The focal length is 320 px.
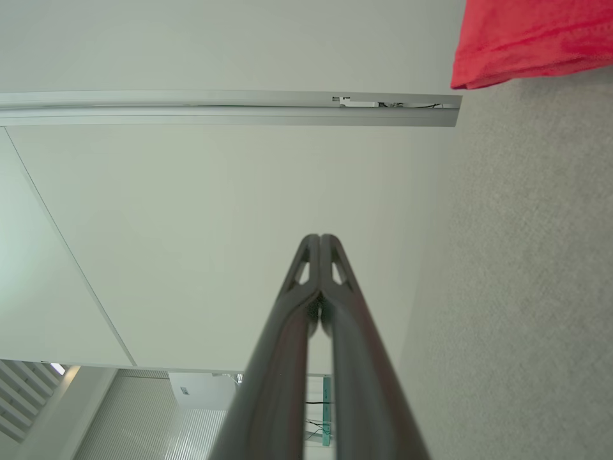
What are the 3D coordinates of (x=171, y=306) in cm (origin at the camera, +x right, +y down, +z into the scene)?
(-44.9, 25.3, 106.7)

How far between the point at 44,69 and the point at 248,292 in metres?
0.721

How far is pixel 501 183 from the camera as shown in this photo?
0.756 feet

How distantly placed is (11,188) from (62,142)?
0.814 feet

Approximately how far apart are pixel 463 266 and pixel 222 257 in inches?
28.88

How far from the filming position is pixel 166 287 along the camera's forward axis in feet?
3.334

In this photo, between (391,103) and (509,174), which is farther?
(391,103)

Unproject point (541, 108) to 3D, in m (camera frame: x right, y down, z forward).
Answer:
(0.148, -0.077, 0.185)

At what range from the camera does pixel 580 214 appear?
0.153 m

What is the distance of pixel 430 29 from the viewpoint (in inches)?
21.28

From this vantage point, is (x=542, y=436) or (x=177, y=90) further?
(x=177, y=90)

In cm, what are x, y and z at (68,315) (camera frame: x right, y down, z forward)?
(-86.2, 31.1, 116.3)

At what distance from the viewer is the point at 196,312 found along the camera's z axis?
42.21 inches

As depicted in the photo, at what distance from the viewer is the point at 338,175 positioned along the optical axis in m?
0.727

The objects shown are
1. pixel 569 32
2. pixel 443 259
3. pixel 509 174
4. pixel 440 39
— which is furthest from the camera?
pixel 440 39

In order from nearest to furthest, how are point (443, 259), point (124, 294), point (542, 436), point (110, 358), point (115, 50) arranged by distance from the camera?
point (542, 436) → point (443, 259) → point (115, 50) → point (124, 294) → point (110, 358)

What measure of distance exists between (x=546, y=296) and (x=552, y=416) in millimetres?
69

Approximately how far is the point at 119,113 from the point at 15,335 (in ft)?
3.847

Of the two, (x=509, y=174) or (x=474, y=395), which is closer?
(x=509, y=174)

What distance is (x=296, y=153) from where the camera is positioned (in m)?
0.707

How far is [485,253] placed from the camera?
25.4 cm

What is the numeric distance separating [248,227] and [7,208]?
2.262 ft

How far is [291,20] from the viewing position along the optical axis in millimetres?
559
